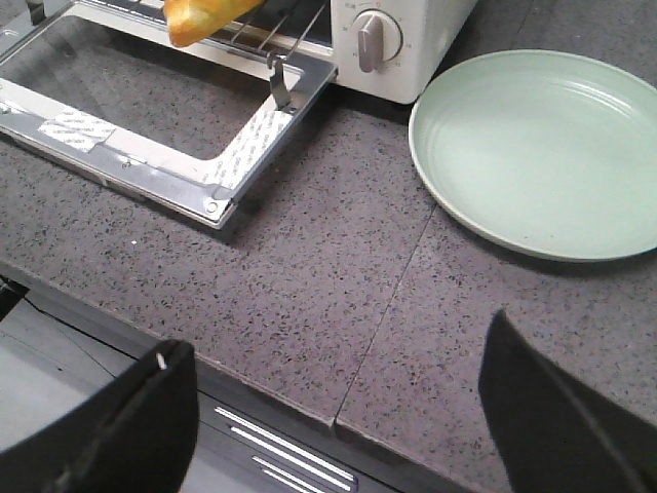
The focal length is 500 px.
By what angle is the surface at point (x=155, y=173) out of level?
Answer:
1°
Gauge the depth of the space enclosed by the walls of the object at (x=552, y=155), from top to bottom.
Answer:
2.3 cm
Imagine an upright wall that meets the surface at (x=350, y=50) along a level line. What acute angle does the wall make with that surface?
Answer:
2°
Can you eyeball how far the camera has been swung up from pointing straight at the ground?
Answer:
34°
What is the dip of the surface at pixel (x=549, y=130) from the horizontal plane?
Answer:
3°
